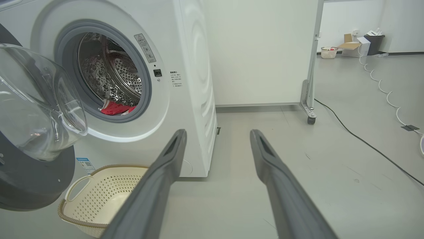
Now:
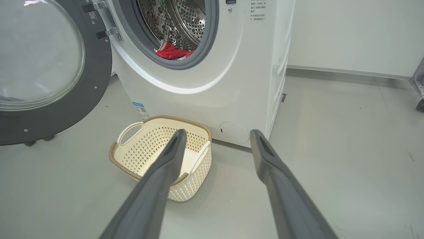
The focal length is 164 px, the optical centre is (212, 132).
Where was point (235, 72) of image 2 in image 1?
[170, 120]
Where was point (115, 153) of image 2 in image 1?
[64, 210]
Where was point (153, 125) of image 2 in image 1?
[101, 176]
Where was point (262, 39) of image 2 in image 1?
[184, 97]
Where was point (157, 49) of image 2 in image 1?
[101, 108]
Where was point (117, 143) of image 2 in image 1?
[65, 200]
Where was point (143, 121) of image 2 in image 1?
[91, 174]
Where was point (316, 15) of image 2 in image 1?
[228, 69]
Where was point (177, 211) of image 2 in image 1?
out of view
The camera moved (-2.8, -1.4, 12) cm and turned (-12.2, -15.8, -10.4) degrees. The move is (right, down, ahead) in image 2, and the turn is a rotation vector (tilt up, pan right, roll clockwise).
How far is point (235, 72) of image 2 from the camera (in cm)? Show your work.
Match in image 1: (170, 120)
Lens distortion: small
Corrected for the turn = (170, 120) rotated by (12.2, 15.8, 10.4) degrees = (221, 81)
Disparity in x = 221 - 235 = -14 px
Pixels from centre = 221 - 212 = 9 px
Depth = (focal length * move right - pixels from centre * move ahead) / disparity = (164 * (-2.8) - 9 * 12) / (-14) = (-459.2 - 108) / (-14) = -567.2 / (-14) = 40.5 cm
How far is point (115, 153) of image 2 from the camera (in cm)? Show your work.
Match in image 1: (64, 210)
Lens distortion: too large to triangulate
Depth ≈ 46.7 cm
